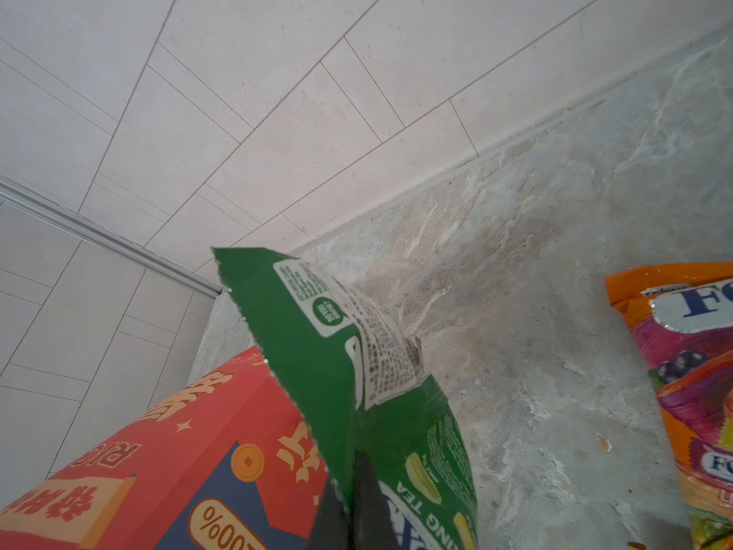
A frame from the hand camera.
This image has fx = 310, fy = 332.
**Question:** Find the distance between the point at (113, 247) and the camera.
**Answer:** 0.688 m

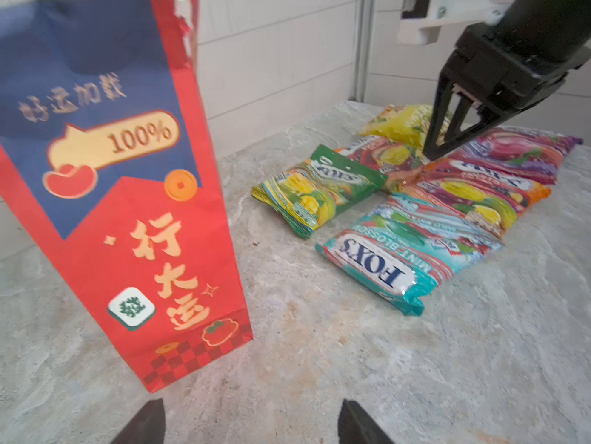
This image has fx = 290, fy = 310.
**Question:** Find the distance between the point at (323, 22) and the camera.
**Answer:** 0.703 m

